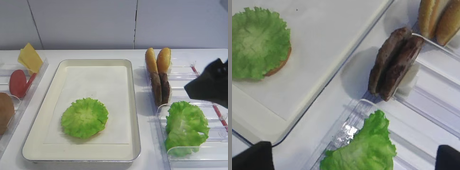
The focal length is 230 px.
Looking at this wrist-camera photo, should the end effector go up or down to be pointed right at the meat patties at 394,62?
up
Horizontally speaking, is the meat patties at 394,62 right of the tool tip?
Yes
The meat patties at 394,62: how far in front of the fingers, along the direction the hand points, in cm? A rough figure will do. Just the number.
15
